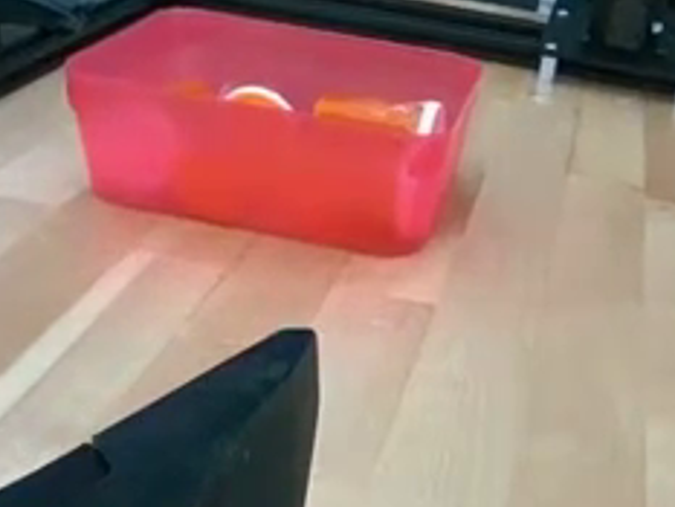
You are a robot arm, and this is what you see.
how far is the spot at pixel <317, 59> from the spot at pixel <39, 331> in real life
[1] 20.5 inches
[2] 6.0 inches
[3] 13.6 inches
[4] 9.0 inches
4
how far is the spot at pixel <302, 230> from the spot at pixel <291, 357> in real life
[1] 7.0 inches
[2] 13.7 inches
2
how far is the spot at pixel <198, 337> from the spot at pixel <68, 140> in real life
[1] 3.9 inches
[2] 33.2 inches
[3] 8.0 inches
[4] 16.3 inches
3
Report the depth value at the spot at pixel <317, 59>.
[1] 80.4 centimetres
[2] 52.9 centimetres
2
